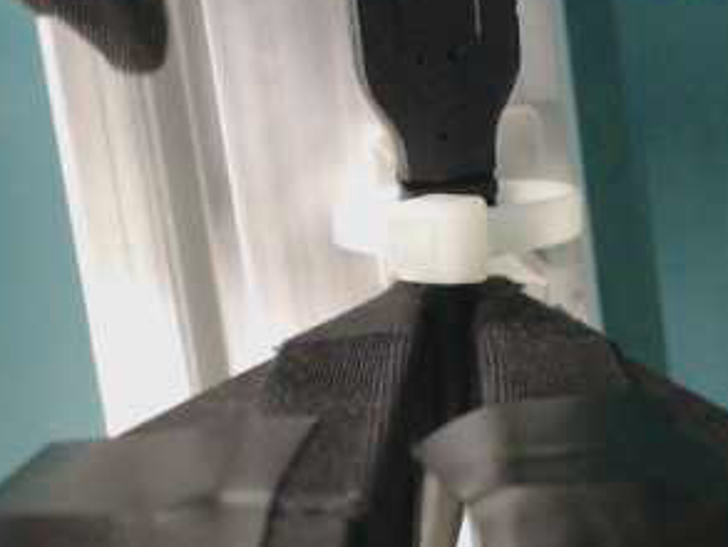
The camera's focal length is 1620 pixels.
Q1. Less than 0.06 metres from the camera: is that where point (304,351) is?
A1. no

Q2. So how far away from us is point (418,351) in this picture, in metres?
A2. approx. 0.128 metres

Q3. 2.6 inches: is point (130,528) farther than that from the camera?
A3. yes

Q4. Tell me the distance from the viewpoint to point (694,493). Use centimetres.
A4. approx. 9.3 centimetres

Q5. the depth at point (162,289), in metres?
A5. approx. 0.192 metres

